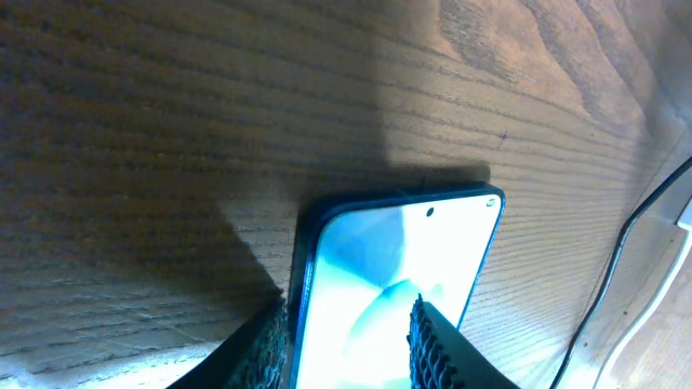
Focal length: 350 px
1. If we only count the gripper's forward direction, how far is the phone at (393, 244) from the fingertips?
1.1 cm
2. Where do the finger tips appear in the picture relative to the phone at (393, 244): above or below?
below
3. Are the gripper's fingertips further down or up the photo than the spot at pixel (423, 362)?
up
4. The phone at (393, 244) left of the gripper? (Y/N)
N
